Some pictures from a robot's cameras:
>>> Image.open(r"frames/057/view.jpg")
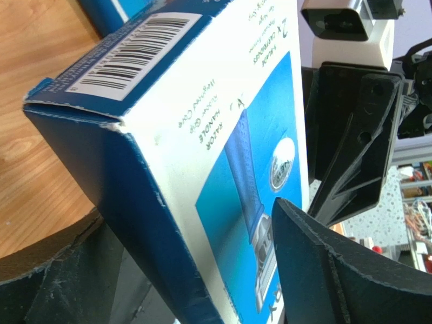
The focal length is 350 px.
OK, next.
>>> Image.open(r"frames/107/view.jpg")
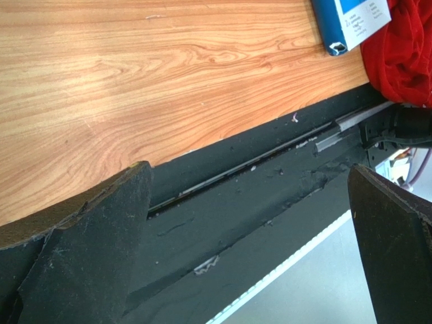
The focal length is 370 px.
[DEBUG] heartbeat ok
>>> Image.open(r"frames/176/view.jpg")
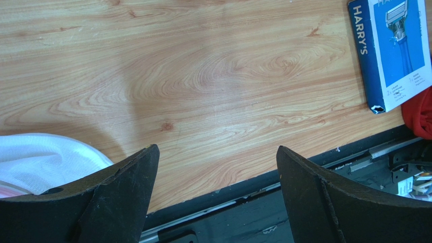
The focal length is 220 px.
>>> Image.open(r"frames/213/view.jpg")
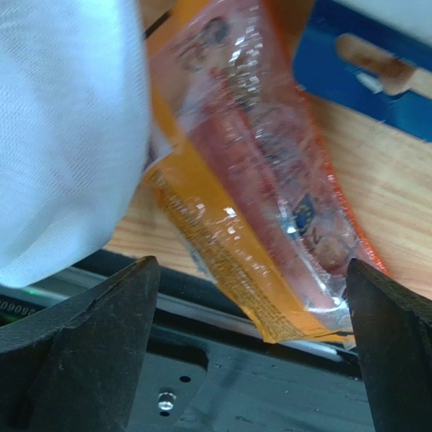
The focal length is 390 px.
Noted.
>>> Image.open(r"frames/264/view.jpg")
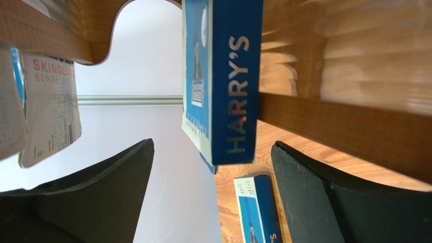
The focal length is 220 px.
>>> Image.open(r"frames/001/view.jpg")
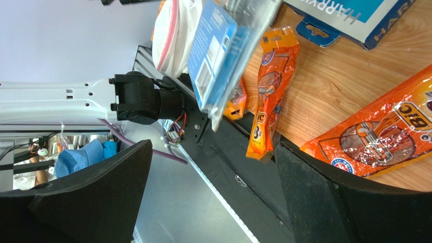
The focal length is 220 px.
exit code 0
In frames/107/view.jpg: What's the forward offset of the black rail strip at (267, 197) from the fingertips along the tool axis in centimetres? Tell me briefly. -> Around 11 cm forward.
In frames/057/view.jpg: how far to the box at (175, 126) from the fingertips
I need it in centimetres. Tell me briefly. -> The fingertips are 7 cm from the box at (175, 126).
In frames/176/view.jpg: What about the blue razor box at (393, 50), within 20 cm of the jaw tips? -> No
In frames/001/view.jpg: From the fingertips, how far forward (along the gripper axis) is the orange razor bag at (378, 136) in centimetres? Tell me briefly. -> Around 4 cm to go.
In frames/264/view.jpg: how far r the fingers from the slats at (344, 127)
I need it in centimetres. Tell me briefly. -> The fingertips are 8 cm from the slats at (344, 127).
